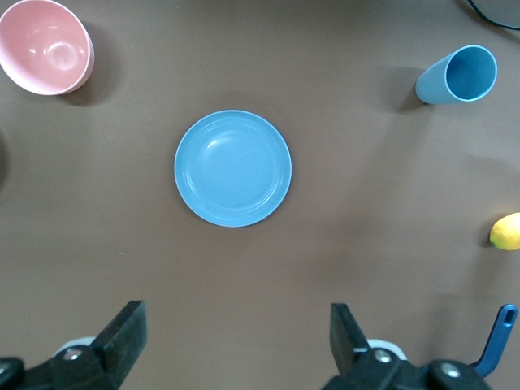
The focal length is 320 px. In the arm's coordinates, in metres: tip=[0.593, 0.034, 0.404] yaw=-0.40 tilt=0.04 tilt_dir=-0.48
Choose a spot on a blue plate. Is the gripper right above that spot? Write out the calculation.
Blue plate: pixel (231, 166)
Spot straight below the gripper: (245, 203)
Gap right in the image ≈ -0.023 m
Gap up in the image ≈ 0.065 m
Image right, in the arm's axes = (cos(yaw), sin(yaw)) = (cos(-0.40), sin(-0.40)) = (0.921, -0.389)
Image up, in the arm's axes = (-sin(yaw), cos(yaw)) = (0.389, 0.921)
Move = gap right × image right + gap up × image up = -0.023 × (0.921, -0.389) + 0.065 × (0.389, 0.921) = (0.004, 0.069) m
Goal = tip + move = (0.593, 0.034) + (0.004, 0.069) = (0.597, 0.103) m
Length of the move = √(0.004² + 0.069²) = 0.069 m
Lined up (within 0.02 m)? 0.069 ≥ 0.02, so no
